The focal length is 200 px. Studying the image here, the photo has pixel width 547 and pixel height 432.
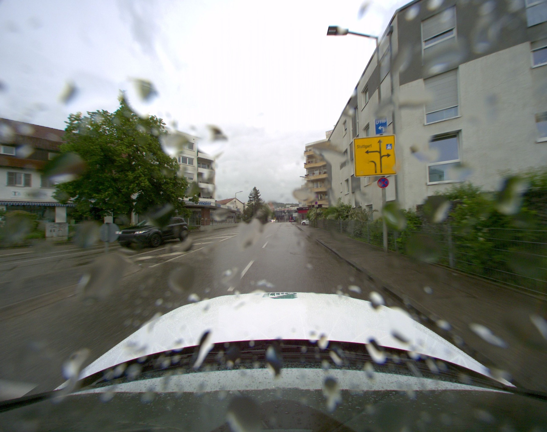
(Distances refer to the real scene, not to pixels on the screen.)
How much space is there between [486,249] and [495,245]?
272mm

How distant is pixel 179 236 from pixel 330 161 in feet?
33.3

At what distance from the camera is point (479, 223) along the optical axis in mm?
4420

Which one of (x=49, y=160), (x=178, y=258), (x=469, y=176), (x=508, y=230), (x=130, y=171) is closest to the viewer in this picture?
(x=508, y=230)

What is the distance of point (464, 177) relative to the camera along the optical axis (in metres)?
9.09

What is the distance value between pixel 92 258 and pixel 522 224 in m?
12.4

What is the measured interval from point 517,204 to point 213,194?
4012 centimetres

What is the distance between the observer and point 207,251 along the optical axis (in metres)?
9.00

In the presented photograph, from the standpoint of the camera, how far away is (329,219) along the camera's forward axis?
2028 centimetres

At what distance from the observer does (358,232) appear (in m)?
13.0

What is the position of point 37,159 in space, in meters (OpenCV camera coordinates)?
(-25.70, -5.88, 21.94)

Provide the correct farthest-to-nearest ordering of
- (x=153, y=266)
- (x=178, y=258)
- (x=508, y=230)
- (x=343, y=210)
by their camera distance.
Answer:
1. (x=343, y=210)
2. (x=178, y=258)
3. (x=153, y=266)
4. (x=508, y=230)

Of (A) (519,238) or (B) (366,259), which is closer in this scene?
(A) (519,238)

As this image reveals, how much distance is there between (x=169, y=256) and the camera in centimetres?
818

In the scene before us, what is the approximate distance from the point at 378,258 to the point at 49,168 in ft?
107

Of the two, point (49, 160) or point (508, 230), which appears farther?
point (49, 160)

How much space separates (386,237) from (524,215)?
4.43 m

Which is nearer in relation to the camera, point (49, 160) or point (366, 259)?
point (366, 259)

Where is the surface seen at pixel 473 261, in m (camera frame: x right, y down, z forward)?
(4.28, 1.00, 4.47)

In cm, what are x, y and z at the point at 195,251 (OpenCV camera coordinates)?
(-359, 162, 902)

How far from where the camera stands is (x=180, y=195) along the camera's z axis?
21994 millimetres

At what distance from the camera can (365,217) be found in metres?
13.1

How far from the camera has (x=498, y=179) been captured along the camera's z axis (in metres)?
8.47
